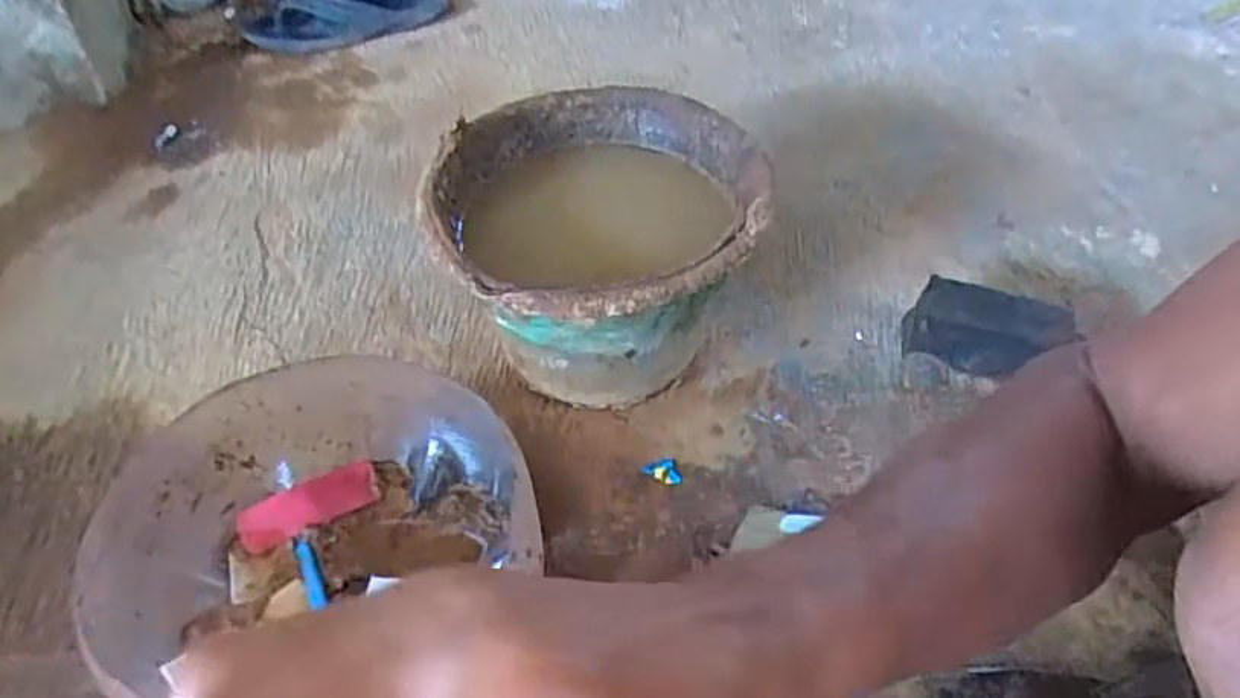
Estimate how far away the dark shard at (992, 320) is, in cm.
69.8
